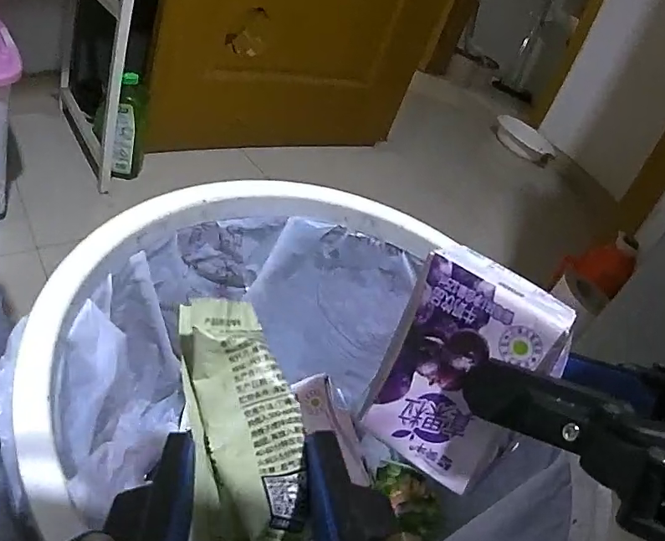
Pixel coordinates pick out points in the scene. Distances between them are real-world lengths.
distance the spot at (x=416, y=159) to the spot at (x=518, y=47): 2.1 m
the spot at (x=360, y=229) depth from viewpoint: 0.3 m
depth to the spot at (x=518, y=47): 3.1 m
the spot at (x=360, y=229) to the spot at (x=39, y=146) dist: 1.1 m
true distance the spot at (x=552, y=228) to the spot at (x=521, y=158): 0.6 m
